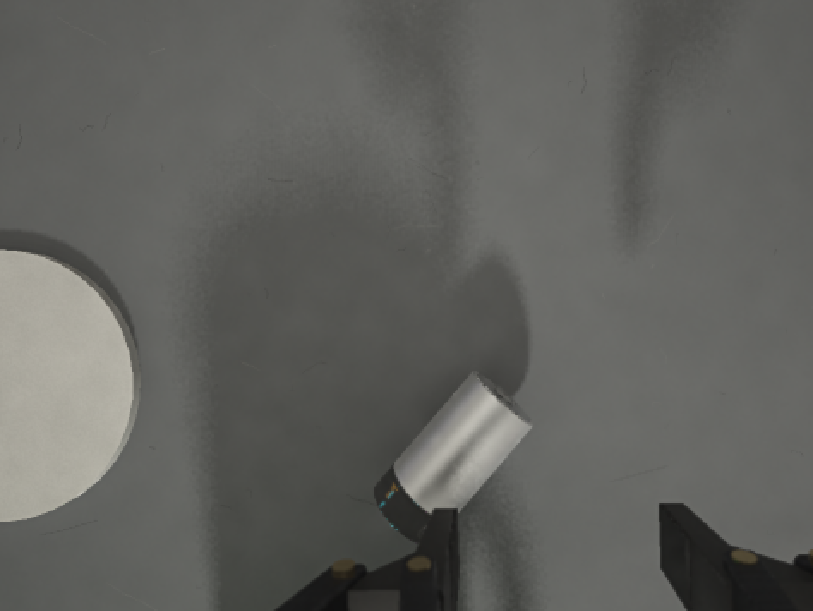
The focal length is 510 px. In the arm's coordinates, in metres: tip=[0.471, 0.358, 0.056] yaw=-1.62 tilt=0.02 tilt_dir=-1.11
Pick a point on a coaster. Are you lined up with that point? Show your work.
Coaster: at (19, 385)
Where the gripper would land: (536, 471)
Gap right in the image ≈ -0.178 m
Gap up in the image ≈ 0.036 m
Image right, in the arm's axes = (cos(yaw), sin(yaw)) = (cos(-1.62), sin(-1.62)) = (-0.049, -0.999)
Image up, in the arm's axes = (-sin(yaw), cos(yaw)) = (0.999, -0.049)
Move = gap right × image right + gap up × image up = -0.178 × (-0.049, -0.999) + 0.036 × (0.999, -0.049) = (0.045, 0.176) m
Goal = tip + move = (0.471, 0.358) + (0.045, 0.176) = (0.516, 0.534) m
Distance to move = √(0.045² + 0.176²) = 0.182 m
Lined up (within 0.02 m)? 0.182 ≥ 0.02, so no
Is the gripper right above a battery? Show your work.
Battery: at (451, 455)
Where the gripper would land: (536, 471)
Gap right in the image ≈ -0.028 m
Gap up in the image ≈ 0.015 m
Image right, in the arm's axes = (cos(yaw), sin(yaw)) = (cos(-1.62), sin(-1.62)) = (-0.049, -0.999)
Image up, in the arm's axes = (-sin(yaw), cos(yaw)) = (0.999, -0.049)
Move = gap right × image right + gap up × image up = -0.028 × (-0.049, -0.999) + 0.015 × (0.999, -0.049) = (0.016, 0.027) m
Goal = tip + move = (0.471, 0.358) + (0.016, 0.027) = (0.487, 0.385) m
Distance to move = √(0.016² + 0.027²) = 0.031 m
Lined up (within 0.02 m)? 0.031 ≥ 0.02, so no
